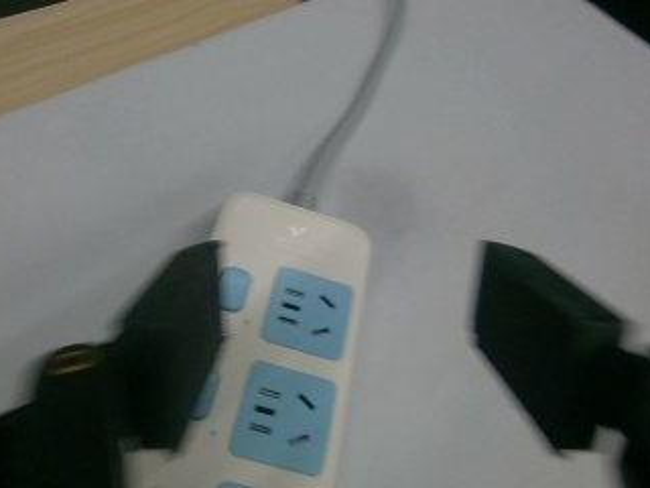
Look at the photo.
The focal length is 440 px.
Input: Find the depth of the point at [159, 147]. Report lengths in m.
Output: 0.238 meters.
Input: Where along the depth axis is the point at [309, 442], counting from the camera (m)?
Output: 0.158 meters.
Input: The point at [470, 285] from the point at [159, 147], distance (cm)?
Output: 18.8 centimeters.
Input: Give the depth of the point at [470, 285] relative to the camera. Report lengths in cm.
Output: 25.0 centimeters.
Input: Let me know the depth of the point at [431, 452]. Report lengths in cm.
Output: 20.0 centimeters.
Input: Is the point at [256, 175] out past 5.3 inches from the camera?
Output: Yes.
